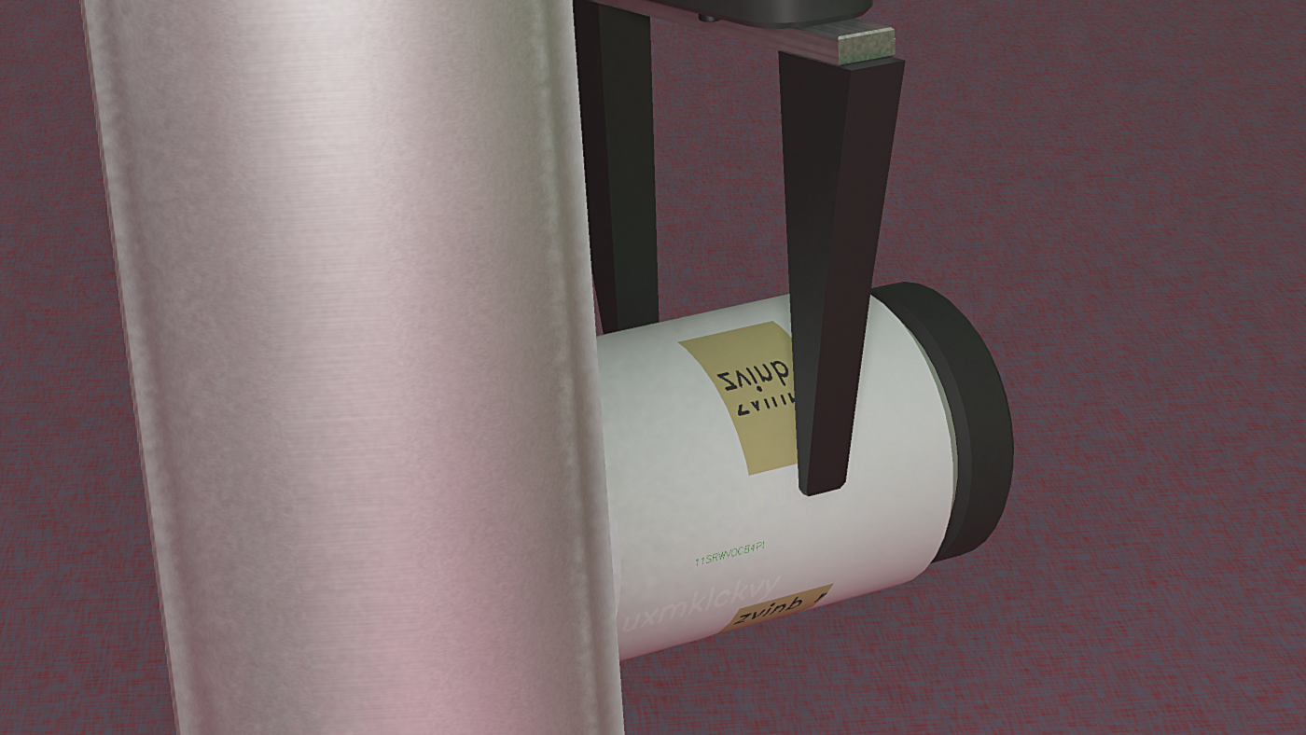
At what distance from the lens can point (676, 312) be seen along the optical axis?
6.903 ft

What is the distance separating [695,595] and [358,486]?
346mm

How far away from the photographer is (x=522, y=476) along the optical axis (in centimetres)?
42.7

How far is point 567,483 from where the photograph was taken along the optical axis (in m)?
0.434

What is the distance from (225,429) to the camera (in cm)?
41.9

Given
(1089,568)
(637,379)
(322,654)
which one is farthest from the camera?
(1089,568)

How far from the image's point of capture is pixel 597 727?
0.450 meters

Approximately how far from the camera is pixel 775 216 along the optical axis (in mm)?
2309

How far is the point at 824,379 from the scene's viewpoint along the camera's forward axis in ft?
2.467

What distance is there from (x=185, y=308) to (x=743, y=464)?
0.353m

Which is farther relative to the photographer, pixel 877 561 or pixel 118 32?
pixel 877 561

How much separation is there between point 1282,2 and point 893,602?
4.544ft

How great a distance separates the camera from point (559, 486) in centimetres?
43.2

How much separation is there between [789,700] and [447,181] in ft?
3.725

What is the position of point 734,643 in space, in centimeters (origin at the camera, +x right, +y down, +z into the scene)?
(3.5, 11.8, 159.5)

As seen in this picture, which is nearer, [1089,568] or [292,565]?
[292,565]

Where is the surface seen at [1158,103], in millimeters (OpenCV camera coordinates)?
(351, -184, 2579)

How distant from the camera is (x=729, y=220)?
90.72 inches

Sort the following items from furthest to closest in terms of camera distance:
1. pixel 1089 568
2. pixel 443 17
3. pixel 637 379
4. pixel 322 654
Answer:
pixel 1089 568 → pixel 637 379 → pixel 322 654 → pixel 443 17

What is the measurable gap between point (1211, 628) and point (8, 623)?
52.9 cm

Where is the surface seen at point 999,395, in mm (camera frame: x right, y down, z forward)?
(74, 6, 796)

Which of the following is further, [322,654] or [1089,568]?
[1089,568]

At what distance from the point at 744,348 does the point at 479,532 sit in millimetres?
352
